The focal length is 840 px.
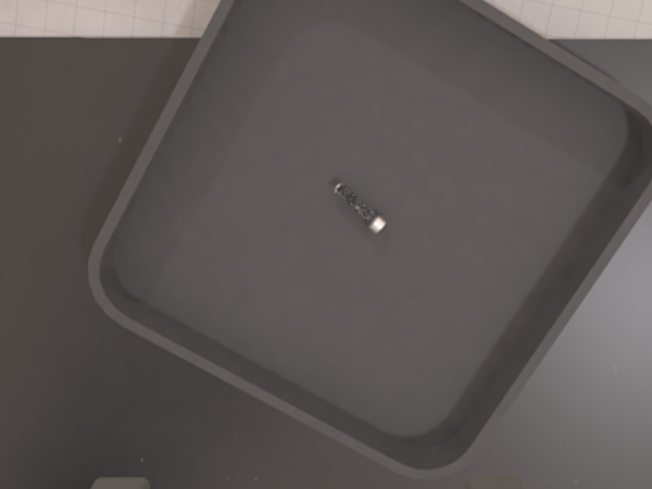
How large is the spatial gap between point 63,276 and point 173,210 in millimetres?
60

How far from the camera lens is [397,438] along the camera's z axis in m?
0.39

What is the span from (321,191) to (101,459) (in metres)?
0.17

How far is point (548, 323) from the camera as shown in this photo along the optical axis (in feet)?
1.16

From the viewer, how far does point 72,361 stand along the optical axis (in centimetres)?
38.9

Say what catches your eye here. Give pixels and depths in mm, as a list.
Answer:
- tray (426,150): 353 mm
- bolt (361,209): 354 mm

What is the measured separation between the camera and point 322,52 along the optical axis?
34.5cm

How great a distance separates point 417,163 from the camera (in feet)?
1.16

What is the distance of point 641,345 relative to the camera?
0.37m

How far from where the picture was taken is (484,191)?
14.01 inches

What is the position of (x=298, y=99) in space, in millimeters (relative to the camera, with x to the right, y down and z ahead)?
(-11, -60, 350)

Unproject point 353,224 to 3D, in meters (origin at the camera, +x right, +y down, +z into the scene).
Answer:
(0.012, -0.009, 0.363)

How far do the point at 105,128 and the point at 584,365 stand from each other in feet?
0.77

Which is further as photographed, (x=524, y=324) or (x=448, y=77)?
(x=524, y=324)

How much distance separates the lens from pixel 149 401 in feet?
1.29

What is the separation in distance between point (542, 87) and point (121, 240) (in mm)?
190
